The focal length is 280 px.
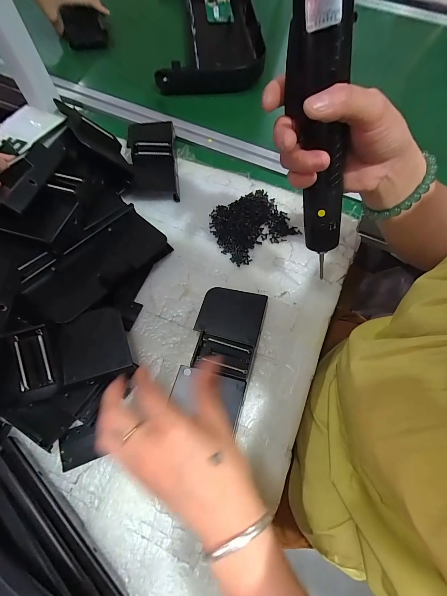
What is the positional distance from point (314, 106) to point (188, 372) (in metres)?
0.25

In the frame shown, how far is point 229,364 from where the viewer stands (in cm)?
28.3

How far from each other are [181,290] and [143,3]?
3.104 feet

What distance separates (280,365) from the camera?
307mm

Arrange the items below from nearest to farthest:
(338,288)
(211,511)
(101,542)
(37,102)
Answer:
(211,511)
(101,542)
(338,288)
(37,102)

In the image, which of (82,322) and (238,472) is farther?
(82,322)

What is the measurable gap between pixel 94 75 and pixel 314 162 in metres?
0.68

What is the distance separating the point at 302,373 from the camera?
0.30m

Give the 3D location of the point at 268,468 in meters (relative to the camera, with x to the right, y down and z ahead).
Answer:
(0.044, 0.166, 0.260)

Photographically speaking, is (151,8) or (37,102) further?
(151,8)

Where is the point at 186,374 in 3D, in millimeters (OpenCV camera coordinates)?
(-37, 80, 285)

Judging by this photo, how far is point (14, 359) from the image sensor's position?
263 millimetres

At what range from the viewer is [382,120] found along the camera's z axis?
0.655ft

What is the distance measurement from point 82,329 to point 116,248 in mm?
112

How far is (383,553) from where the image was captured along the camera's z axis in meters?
0.22

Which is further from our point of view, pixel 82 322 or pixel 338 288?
pixel 338 288

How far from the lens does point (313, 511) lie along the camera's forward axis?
30.8 centimetres

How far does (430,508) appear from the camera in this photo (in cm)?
14.5

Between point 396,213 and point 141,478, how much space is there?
1.051 ft

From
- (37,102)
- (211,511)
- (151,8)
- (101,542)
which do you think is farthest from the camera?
(151,8)

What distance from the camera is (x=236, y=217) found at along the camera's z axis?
39.4cm

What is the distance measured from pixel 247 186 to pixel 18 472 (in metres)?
0.42

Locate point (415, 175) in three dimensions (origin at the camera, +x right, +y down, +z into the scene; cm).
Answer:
(17.6, -11.1, 25.2)
